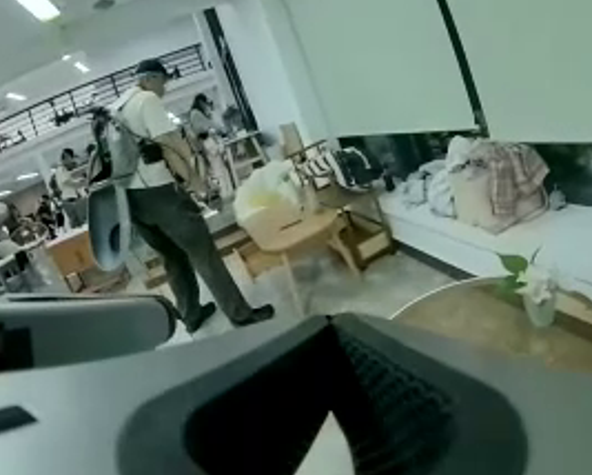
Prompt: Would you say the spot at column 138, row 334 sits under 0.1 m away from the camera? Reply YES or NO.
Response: NO

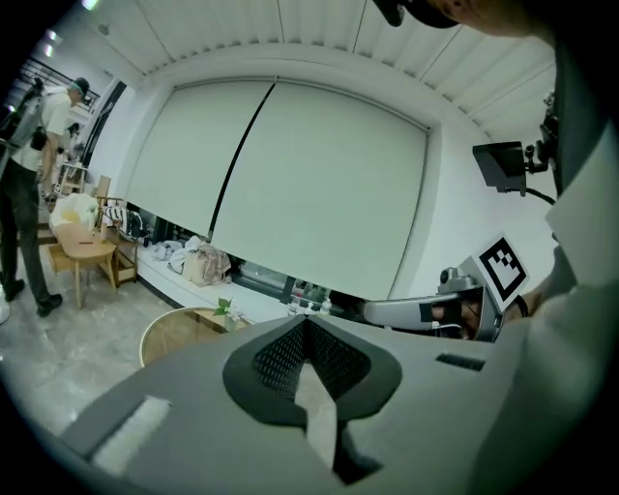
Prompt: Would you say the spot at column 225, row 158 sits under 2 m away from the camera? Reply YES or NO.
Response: YES

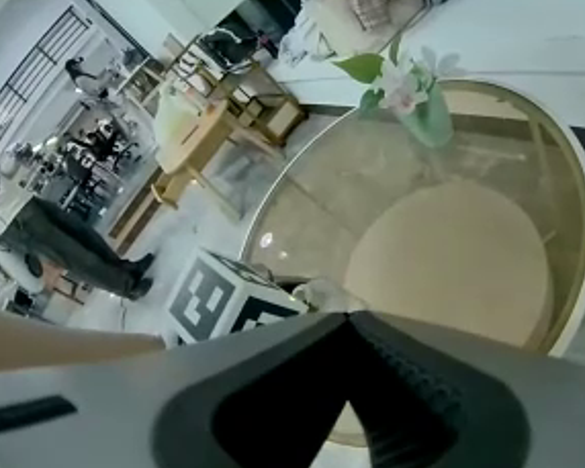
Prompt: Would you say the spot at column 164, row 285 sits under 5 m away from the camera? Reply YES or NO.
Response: YES

